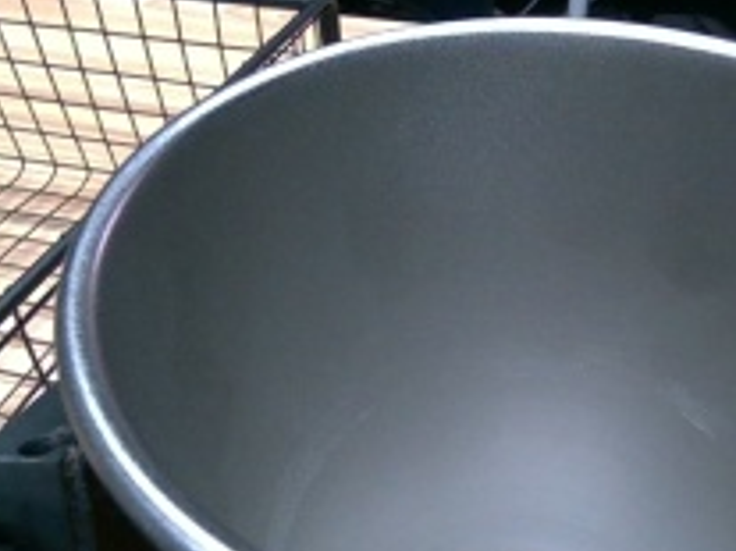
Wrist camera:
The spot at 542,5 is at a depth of 1869 mm.
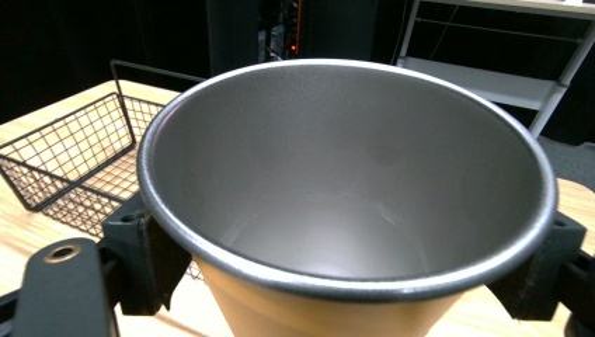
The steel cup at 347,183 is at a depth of 130 mm.
